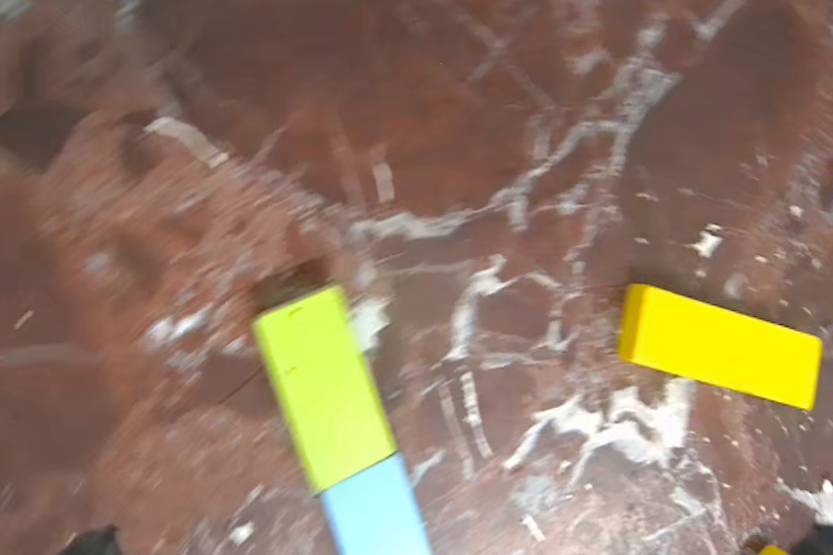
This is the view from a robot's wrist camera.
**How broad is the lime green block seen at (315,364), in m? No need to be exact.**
Around 0.03m, I'd say.

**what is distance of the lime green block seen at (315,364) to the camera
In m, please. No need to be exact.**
Close to 0.23m.

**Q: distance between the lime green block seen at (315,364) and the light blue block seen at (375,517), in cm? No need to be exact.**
Around 5cm, point to point.

